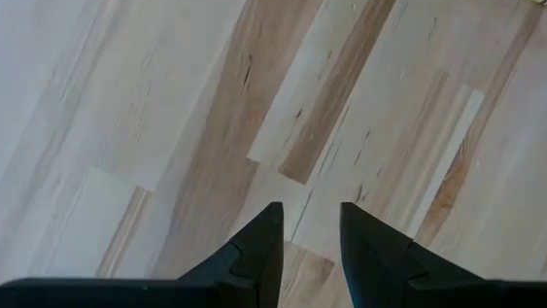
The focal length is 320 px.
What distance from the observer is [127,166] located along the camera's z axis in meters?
0.205

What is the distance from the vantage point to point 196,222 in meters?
0.209

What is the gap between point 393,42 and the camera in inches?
8.29

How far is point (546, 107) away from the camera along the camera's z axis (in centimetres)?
21.8

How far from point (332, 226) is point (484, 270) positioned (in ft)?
0.395

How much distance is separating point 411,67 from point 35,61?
0.241 meters

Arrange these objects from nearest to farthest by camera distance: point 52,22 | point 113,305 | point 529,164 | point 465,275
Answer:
point 113,305
point 465,275
point 52,22
point 529,164

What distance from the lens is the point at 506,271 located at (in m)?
0.223

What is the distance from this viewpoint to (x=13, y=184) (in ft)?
0.664

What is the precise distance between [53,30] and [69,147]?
0.072 metres

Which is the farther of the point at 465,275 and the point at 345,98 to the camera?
the point at 345,98

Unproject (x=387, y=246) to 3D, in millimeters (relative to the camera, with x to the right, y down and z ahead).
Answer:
(26, 21, 71)

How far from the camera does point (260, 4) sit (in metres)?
0.205

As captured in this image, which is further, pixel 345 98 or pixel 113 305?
pixel 345 98

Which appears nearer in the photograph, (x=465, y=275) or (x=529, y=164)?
(x=465, y=275)

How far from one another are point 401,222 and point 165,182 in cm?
16.4

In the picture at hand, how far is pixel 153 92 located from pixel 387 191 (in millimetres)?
169

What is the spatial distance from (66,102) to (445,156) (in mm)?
254

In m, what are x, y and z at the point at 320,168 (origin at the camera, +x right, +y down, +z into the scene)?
(0.032, 0.010, 0.212)

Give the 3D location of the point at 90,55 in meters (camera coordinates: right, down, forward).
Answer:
(-0.114, -0.061, 0.201)

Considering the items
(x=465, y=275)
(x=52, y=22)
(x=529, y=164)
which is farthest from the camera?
(x=529, y=164)

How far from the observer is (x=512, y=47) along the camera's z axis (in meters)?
0.215

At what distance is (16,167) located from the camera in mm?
202
